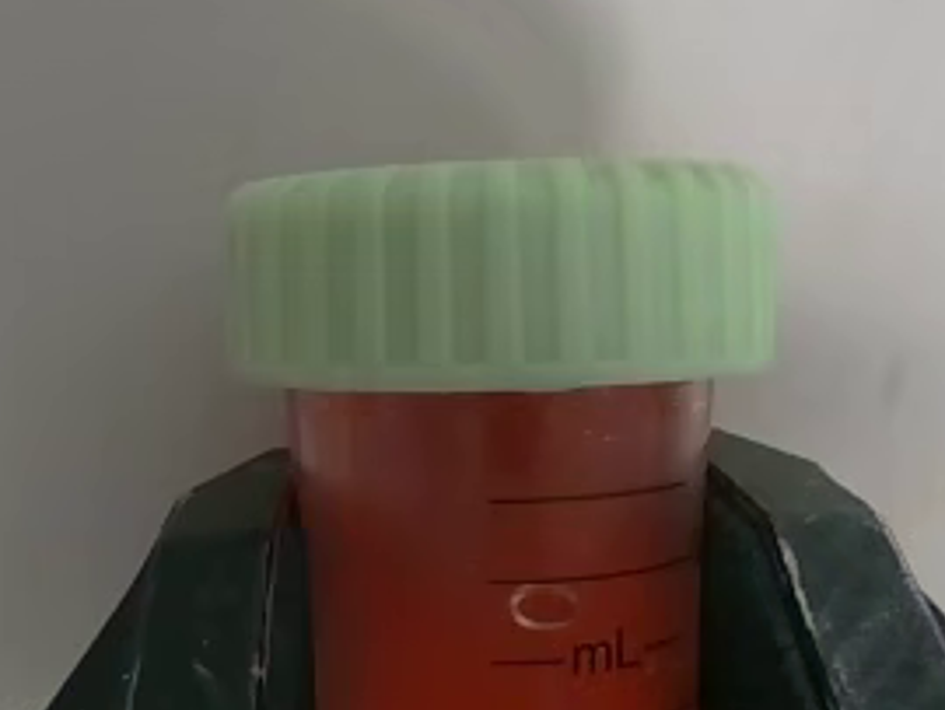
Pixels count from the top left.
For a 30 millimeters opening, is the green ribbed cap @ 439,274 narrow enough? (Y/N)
Y
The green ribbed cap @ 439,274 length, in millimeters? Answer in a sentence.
It measures roughly 32 millimeters.
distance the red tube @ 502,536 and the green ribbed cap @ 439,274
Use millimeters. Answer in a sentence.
That's roughly 15 millimeters.
